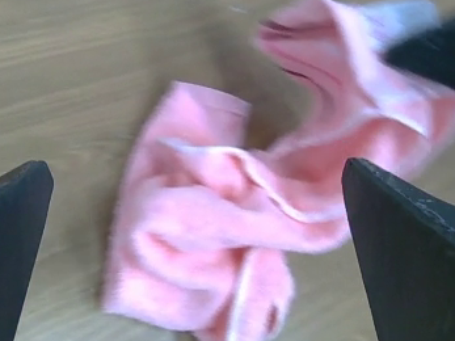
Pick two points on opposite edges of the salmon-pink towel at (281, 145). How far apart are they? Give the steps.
Actual size ≈ 28.8 cm
Opposite edges: (128, 315), (413, 0)
Apparent size = √((413 − 128)² + (315 − 0)²) = 425 px
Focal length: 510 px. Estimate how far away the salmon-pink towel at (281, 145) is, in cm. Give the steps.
Depth = focal length × actual size ÷ apparent size = 510 × 28.8 ÷ 425 = 34.6 cm
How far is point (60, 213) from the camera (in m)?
0.380
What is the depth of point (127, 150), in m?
0.417
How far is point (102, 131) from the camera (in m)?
0.413
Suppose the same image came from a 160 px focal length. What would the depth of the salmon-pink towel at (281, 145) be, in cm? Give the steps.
Depth = focal length × actual size ÷ apparent size = 160 × 28.8 ÷ 425 = 10.8 cm
